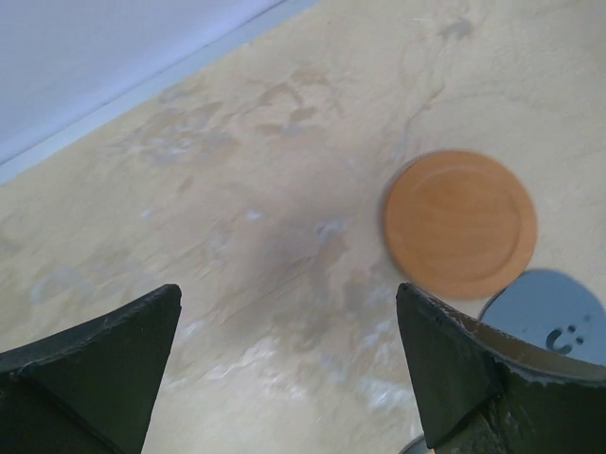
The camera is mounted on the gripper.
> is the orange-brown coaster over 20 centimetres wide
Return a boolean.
False
